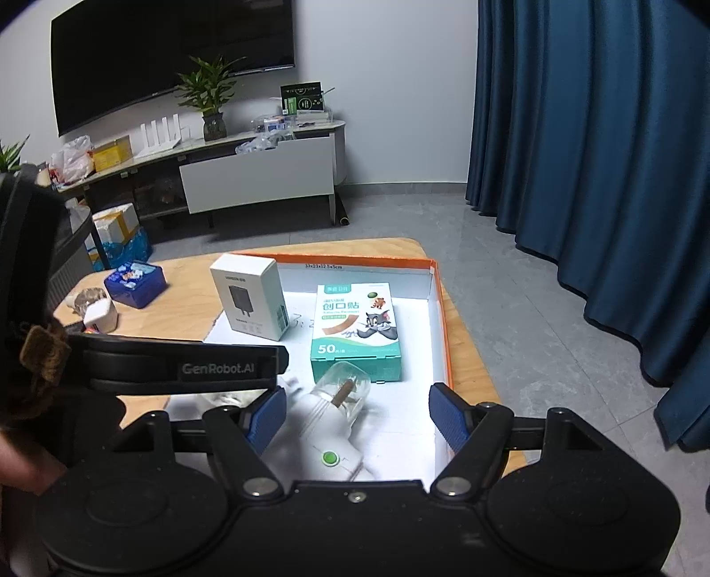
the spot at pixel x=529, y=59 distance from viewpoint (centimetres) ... 89.8
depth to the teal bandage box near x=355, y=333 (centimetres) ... 26.8
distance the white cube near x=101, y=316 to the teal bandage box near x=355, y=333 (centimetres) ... 31.2
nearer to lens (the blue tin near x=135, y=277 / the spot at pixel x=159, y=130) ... blue tin near x=135, y=277
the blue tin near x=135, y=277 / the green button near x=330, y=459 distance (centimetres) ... 35.5
